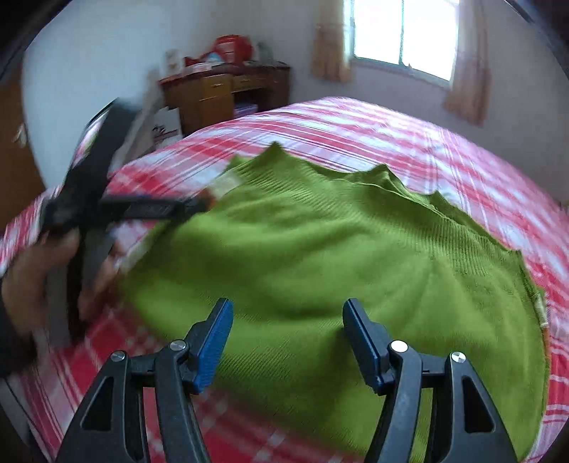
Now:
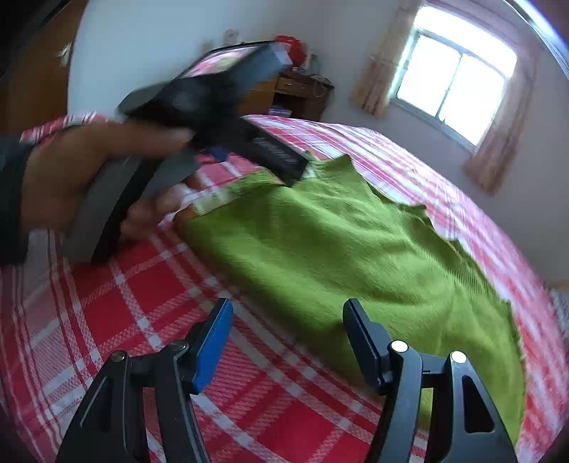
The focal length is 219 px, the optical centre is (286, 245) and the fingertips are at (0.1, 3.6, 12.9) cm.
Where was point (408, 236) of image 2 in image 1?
[359, 213]
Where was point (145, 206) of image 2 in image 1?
[87, 292]
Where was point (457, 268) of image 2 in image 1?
[439, 230]
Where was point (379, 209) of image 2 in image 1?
[321, 191]
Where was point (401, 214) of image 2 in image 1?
[352, 187]
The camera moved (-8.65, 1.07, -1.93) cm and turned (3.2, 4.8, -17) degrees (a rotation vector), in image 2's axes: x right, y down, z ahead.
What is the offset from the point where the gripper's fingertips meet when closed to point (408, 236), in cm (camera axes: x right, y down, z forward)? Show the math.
In image 1: (359, 213)
Lens distortion: too large to triangulate
Depth ≈ 23.5 cm
Right of the camera ≈ 14.7 cm
Down from the camera ≈ -1.1 cm
From the fingertips = (right, down, depth) - fingertips = (14.7, -1.1, 23.5) - (0.1, 3.6, 12.9) = (14.6, -4.7, 10.6) cm
Would closing now pinch that exact spot? no
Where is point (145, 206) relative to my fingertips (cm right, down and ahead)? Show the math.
In image 1: (87, 292)
Lens distortion: too large to triangulate
Depth ≈ 11.5 cm
Right of the camera ≈ -8.8 cm
Down from the camera ≈ -2.5 cm
From the fingertips = (right, down, depth) - fingertips = (-8.8, -2.5, 11.5) - (0.1, 3.6, 12.9) = (-8.9, -6.1, -1.4) cm
Would closing now pinch that exact spot? no
